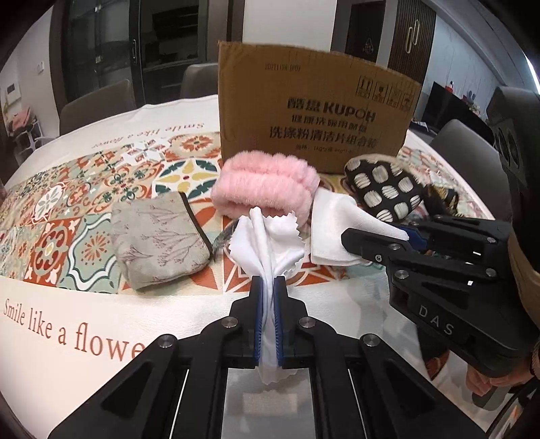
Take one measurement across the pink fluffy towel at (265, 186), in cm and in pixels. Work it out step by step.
True size ≈ 8.4 cm
Edge pixels: (217, 181), (314, 192)
Apparent size = √((314 − 217)² + (192 − 181)²) = 98 px
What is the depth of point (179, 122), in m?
0.364
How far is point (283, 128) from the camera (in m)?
0.198
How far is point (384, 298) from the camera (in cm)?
14.8
